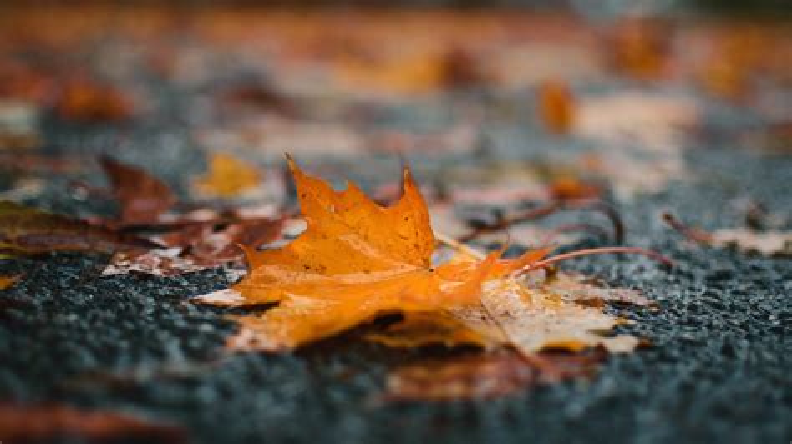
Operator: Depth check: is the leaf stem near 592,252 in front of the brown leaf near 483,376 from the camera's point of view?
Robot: No.
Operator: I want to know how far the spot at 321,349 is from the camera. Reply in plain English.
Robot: The distance between the lens and the spot at 321,349 is 31.0 cm.
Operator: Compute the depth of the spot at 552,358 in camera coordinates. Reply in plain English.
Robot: The distance from the camera to the spot at 552,358 is 30.7 cm.
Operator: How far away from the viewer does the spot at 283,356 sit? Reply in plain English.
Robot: Along the camera's viewing axis, the spot at 283,356 is 30.5 cm out.
